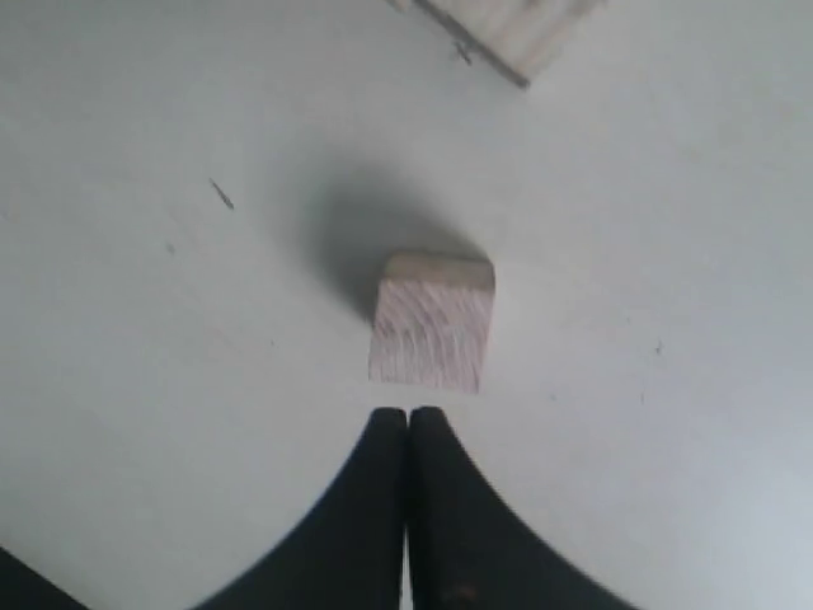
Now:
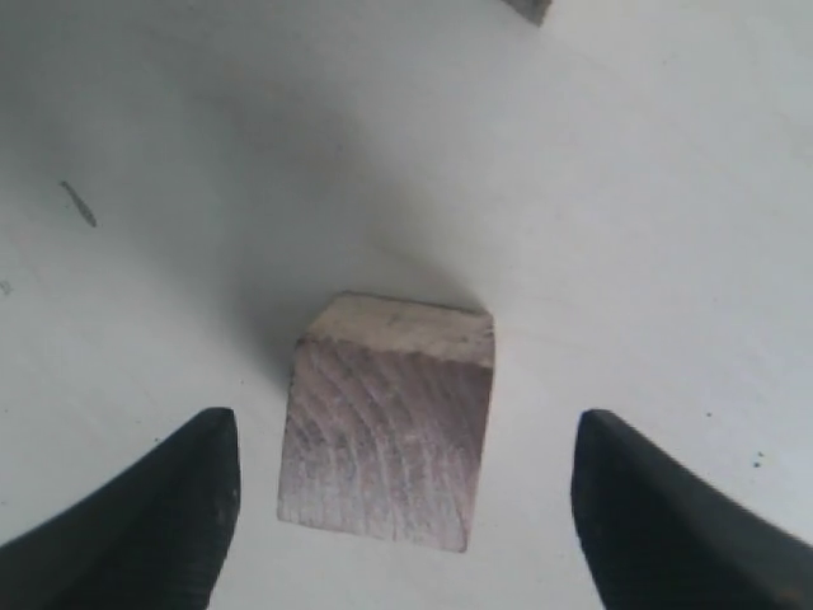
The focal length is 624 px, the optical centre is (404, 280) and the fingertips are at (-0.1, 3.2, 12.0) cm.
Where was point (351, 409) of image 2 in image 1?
[412, 315]
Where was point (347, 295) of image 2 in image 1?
[402, 251]
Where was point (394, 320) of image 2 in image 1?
[434, 266]
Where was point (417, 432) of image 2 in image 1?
[450, 328]
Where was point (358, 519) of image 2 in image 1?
[416, 376]
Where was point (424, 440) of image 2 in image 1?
[454, 332]
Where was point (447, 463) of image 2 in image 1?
[468, 344]
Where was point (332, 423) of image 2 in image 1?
[401, 323]
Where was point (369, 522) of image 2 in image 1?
[422, 378]
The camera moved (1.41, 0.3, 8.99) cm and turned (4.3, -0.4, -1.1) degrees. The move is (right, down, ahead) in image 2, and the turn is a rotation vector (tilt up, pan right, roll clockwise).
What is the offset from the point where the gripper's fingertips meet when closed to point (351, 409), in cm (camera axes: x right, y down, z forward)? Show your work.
In image 1: (412, 315)
Lens distortion: small
With the camera's turn undone = (412, 315) rotated by (-4.3, 0.4, 1.1) degrees = (415, 362)
Disparity in x = 415 - 351 = 64 px
Pixels from centre = 415 - 404 = 11 px
Depth = (focal length × move right - pixels from centre × move ahead) / disparity = (624 × 1.41 - 11 × 8.99) / 64 = (879.84 - 98.89) / 64 = 780.95 / 64 = 12.2 cm
Right of the camera = (x - centre x) × depth / focal length = (351 - 404) × 12.2 / 624 = -1.0 cm
Down from the camera = (y - centre y) × depth / focal length = (409 - 280) × 12.2 / 624 = 2.5 cm
From the fingertips = (right, down, depth) - fingertips = (-1.0, 2.5, 12.2) - (-0.1, 3.2, 12.0) = (-0.9, -0.7, 0.2) cm
Between the fingers? yes
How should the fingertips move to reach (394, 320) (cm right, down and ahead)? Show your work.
In image 1: (434, 266)
Lens distortion: small
With the camera's turn undone = (434, 266) rotated by (-4.3, 0.4, 1.1) degrees = (438, 313)
Disparity in x = 438 - 394 = 44 px
Pixels from centre = 438 - 404 = 34 px
Depth = (focal length × move right - pixels from centre × move ahead) / disparity = (624 × 1.41 - 34 × 8.99) / 44 = (879.84 - 305.66) / 44 = 574.18 / 44 = 13.0 cm
Right of the camera = (x - centre x) × depth / focal length = (394 - 404) × 13.0 / 624 = -0.2 cm
Down from the camera = (y - centre y) × depth / focal length = (320 - 280) × 13.0 / 624 = 0.8 cm
From the fingertips = (right, down, depth) - fingertips = (-0.2, 0.8, 13.0) - (-0.1, 3.2, 12.0) = (-0.1, -2.4, 1.0) cm
Between the fingers? no
